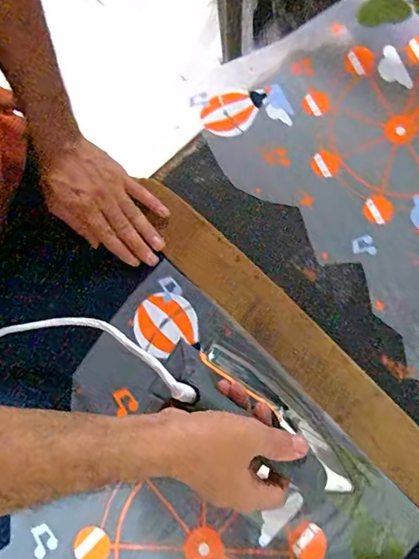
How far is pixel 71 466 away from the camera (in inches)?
11.64

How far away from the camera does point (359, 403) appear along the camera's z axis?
1.592 ft

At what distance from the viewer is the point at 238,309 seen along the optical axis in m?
0.497

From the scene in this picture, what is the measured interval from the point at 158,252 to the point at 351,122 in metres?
0.306

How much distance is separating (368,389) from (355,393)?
15 mm

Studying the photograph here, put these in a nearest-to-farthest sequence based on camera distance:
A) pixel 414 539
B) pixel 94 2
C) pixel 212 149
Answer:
1. pixel 414 539
2. pixel 212 149
3. pixel 94 2

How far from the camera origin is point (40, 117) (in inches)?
17.73

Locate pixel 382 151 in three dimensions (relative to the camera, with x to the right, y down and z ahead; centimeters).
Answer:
(22.2, -16.6, 53.8)

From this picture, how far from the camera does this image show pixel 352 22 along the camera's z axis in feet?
1.787

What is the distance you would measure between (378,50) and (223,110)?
0.716 feet

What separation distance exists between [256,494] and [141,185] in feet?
1.115

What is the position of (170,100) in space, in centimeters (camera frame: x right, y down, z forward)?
(-13.3, -60.8, 139.0)

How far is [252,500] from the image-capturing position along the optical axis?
35.8 cm

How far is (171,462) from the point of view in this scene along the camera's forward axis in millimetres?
320

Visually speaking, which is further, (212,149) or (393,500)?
(212,149)

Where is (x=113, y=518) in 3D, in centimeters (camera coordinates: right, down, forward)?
(-9.9, 24.2, 47.4)

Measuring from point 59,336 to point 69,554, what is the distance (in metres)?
0.218

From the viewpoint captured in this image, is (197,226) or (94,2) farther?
(94,2)

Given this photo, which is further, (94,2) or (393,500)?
(94,2)

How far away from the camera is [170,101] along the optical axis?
1387 mm

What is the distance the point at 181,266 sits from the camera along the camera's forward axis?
0.501 metres

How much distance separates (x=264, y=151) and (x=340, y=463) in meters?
0.367

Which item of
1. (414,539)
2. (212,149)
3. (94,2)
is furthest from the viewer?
(94,2)
